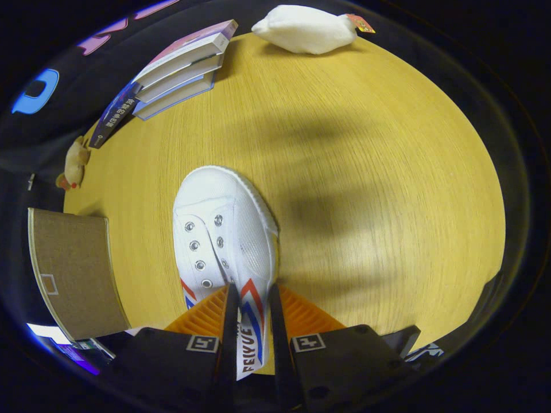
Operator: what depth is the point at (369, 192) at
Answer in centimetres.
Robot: 15
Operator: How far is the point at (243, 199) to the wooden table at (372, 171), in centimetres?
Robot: 12
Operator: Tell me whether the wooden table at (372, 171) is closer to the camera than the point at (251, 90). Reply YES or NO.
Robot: YES
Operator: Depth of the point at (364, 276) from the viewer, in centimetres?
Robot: 14
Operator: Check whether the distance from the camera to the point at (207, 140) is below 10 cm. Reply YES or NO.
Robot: NO
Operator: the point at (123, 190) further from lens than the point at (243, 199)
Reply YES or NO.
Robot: YES
